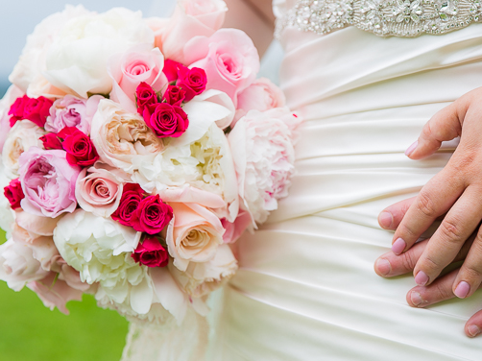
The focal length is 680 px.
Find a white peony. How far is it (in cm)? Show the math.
Position in the image: (263, 159)
Edge pixels: (257, 224), (269, 109)
Size in the image = √((269 - 257)² + (224 - 109)²) = 116 px
Real size ≈ 8.7 cm
Depth = focal length × real size / size in the image = 680 × 8.7 / 116 = 51.0 cm
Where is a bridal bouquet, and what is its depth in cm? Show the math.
Position in the image: (134, 157)
Edge pixels: (42, 299), (224, 5)
Size in the image = √((224 - 42)² + (299 - 5)²) = 346 px
Real size ≈ 25.2 cm
Depth = focal length × real size / size in the image = 680 × 25.2 / 346 = 49.5 cm
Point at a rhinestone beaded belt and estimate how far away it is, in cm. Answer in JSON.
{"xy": [434, 10], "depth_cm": 51.0}
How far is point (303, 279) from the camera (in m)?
0.533
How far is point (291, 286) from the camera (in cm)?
53.6
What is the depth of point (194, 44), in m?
0.513
